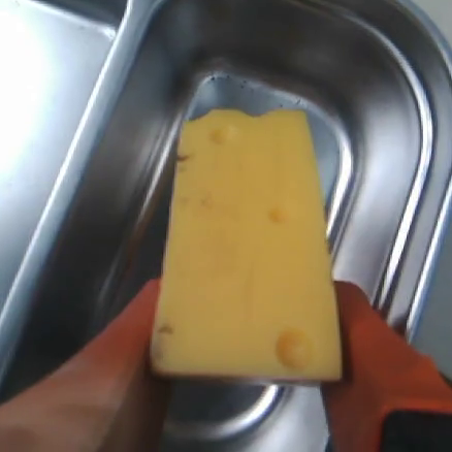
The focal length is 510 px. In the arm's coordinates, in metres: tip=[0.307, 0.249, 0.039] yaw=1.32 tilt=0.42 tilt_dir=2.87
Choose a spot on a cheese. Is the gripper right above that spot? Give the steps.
Cheese: pixel (248, 246)
Going straight down, the gripper lands at: (252, 334)
Offset right in the image ≈ -0.002 m
Offset up in the image ≈ 0.021 m
Image right, in the arm's axes = (cos(yaw), sin(yaw)) = (cos(1.32), sin(1.32)) = (0.248, 0.969)
Image up, in the arm's axes = (-sin(yaw), cos(yaw)) = (-0.969, 0.248)
Move = offset right × image right + offset up × image up = -0.002 × (0.248, 0.969) + 0.021 × (-0.969, 0.248) = (-0.021, 0.003) m
Target = tip + move = (0.307, 0.249) + (-0.021, 0.003) = (0.286, 0.252) m
Distance to move = √((-0.021)² + 0.003²) = 0.021 m
Lined up (within 0.02 m)? 0.021 ≥ 0.02, so no
